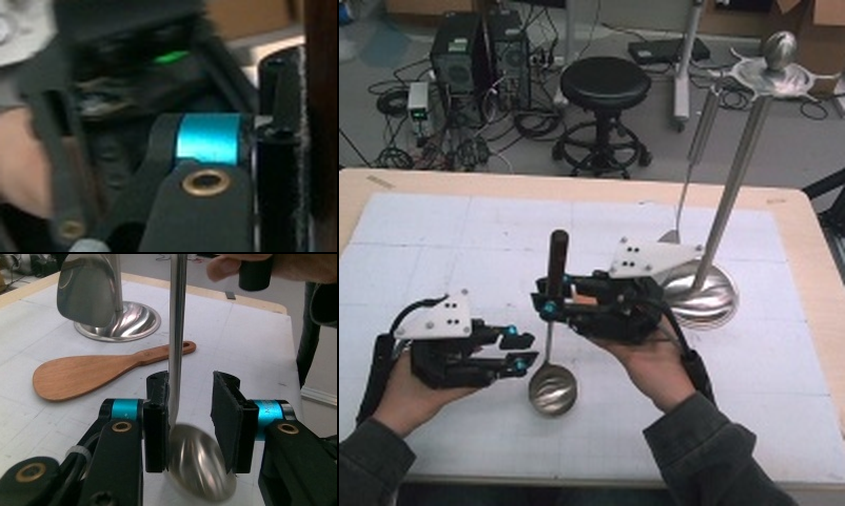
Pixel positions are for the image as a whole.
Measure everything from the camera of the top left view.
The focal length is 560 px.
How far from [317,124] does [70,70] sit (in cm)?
12.7

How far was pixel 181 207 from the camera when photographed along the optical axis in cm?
6.5

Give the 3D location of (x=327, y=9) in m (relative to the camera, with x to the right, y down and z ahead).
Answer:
(0.022, -0.016, 0.073)

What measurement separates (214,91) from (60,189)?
0.063m

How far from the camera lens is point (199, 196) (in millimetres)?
67

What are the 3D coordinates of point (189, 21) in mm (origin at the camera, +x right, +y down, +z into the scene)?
(7, -36, 197)

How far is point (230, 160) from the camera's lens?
0.078m

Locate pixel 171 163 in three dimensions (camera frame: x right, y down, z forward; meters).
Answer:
(0.001, 0.005, 0.081)

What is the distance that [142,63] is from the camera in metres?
0.207

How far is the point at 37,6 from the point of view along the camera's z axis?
2591mm

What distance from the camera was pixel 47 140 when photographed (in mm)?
194

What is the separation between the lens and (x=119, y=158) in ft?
0.641

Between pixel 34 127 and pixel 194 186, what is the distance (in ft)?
0.448

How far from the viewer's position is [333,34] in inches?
2.93

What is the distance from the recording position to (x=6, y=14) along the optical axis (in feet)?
7.775
